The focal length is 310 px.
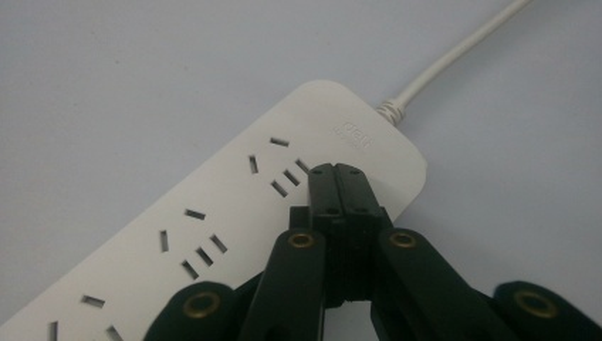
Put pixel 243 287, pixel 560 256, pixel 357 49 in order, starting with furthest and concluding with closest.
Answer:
pixel 357 49
pixel 560 256
pixel 243 287

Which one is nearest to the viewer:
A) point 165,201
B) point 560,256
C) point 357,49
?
point 165,201

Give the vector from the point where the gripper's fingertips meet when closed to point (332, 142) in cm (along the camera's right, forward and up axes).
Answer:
(0.4, 1.0, 1.7)

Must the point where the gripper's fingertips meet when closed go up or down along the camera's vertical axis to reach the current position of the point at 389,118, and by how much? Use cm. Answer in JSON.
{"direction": "up", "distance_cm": 2.9}

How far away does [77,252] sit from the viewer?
135 mm

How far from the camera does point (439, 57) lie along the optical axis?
17.8 centimetres

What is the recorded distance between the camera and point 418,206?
0.486 feet

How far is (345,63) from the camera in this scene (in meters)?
0.175

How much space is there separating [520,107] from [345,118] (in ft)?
0.369

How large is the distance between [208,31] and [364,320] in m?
0.171

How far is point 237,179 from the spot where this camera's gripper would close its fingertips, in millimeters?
33

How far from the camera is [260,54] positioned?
175 millimetres

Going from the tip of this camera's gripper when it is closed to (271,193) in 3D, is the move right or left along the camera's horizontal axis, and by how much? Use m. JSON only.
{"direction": "left", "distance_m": 0.019}

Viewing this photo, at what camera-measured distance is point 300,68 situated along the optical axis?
17.2 cm

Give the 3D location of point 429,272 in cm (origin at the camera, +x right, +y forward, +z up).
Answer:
(2.5, 6.0, -2.0)

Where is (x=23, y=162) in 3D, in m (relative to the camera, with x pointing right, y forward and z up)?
(-0.134, 0.148, 0.004)

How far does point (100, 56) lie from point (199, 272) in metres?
0.142

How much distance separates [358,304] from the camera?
0.124 m

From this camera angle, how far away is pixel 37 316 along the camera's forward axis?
0.323 feet

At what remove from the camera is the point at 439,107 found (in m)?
0.167

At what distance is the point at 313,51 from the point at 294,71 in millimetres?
17

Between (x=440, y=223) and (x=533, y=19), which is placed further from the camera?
(x=533, y=19)

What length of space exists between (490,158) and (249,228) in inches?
5.06

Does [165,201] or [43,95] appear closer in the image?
[165,201]

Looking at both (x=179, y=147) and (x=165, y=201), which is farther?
(x=179, y=147)

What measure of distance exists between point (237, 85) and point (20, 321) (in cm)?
12.9

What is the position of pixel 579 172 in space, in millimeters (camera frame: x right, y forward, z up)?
(144, 157, -1)
